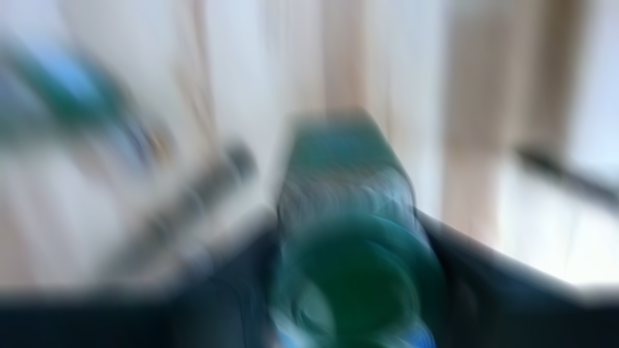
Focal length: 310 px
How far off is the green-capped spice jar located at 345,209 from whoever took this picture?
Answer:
It's 75mm away.
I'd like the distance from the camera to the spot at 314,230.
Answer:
That's 70mm.
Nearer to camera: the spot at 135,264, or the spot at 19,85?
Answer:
The spot at 19,85 is closer to the camera.
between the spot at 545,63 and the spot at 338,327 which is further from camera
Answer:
The spot at 545,63 is further.
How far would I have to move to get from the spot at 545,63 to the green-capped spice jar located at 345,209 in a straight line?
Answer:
Approximately 225mm.
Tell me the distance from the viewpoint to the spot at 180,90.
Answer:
About 231mm from the camera.
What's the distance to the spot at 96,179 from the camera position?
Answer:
Approximately 254mm.
